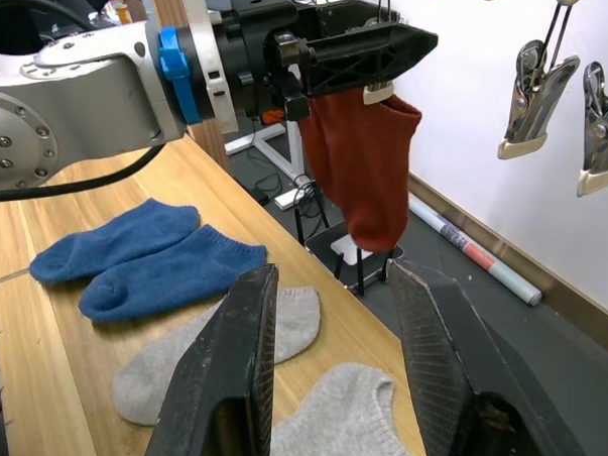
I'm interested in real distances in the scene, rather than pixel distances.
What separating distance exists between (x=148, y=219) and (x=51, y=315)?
0.444ft

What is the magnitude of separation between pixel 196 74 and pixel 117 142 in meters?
0.057

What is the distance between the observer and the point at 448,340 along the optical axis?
65 millimetres

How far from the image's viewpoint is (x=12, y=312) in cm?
38.1

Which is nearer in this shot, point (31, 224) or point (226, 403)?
point (226, 403)

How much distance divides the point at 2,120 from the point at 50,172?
1.33 inches

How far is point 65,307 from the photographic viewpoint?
0.381 metres

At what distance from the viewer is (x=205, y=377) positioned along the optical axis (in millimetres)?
63

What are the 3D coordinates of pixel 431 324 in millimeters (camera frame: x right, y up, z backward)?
(24, -18, -73)

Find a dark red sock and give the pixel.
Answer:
(365,163)

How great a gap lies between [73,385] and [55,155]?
0.219 meters

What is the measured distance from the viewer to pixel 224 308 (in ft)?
0.253

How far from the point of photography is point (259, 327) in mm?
71

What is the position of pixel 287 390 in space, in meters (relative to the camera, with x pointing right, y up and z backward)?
(-0.013, -0.127, -0.300)

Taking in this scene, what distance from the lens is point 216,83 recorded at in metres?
0.209

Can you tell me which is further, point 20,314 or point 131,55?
point 20,314

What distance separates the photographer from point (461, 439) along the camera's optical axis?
0.208 ft

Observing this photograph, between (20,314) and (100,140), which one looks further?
(20,314)
